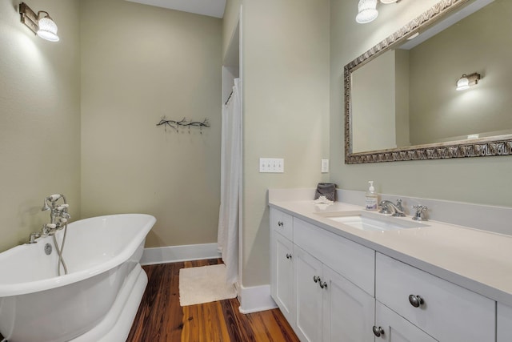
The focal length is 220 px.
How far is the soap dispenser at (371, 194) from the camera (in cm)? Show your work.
Opposite edges: (371, 180), (371, 210)
True size ≈ 18.7 cm
Size in pixels = 210 - 180 = 30 px
Depth = focal length * true size / size in pixels = 220 * 18.7 / 30 = 137.1 cm
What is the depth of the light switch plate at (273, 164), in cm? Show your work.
Opposite edges: (259, 165), (284, 165)
True size ≈ 20.2 cm
Size in pixels = 284 - 259 = 25 px
Depth = focal length * true size / size in pixels = 220 * 20.2 / 25 = 177.8 cm
